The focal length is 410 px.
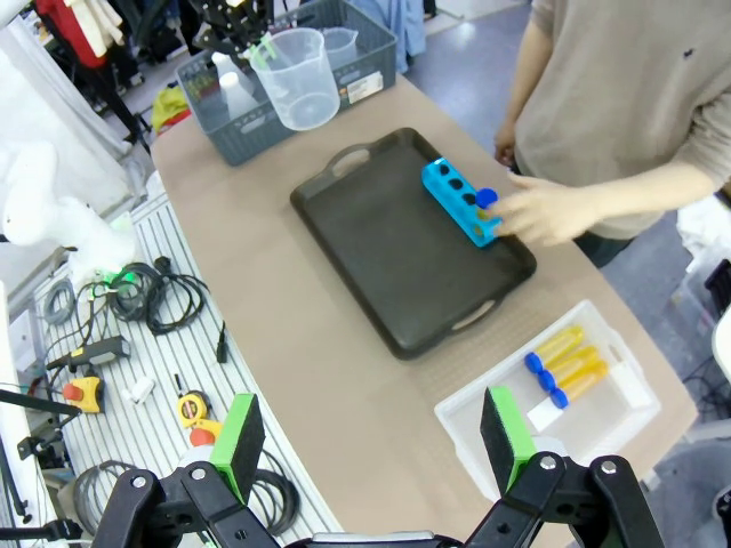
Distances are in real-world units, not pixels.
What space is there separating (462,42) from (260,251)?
2.184 m

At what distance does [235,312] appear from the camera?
717 mm

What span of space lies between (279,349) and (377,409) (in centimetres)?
19.2

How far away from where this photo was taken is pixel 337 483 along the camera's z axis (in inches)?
23.02

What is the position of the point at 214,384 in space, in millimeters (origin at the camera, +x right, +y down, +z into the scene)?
(-319, 215, 814)

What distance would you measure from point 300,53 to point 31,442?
39.04 inches

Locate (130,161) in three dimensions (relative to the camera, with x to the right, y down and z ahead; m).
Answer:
(-1.401, -0.716, 2.127)

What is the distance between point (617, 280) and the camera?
155.3cm

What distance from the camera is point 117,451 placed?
775 mm

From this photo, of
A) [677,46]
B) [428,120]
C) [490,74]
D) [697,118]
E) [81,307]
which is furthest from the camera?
[490,74]

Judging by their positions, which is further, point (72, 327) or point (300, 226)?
point (72, 327)

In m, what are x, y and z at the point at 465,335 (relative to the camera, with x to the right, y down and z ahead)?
(0.159, 0.085, 0.650)

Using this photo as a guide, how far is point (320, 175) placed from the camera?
77.4cm

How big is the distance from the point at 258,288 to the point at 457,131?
1.662 feet

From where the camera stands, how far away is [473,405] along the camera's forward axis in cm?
60.8

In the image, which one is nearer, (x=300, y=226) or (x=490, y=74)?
(x=300, y=226)

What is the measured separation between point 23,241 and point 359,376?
0.684 m

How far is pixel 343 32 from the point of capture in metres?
0.816

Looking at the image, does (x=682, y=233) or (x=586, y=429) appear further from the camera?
(x=682, y=233)

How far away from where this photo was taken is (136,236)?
0.987m

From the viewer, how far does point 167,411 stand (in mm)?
801

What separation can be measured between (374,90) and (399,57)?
1.225 metres

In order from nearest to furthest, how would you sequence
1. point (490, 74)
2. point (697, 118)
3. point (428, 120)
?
1. point (697, 118)
2. point (428, 120)
3. point (490, 74)
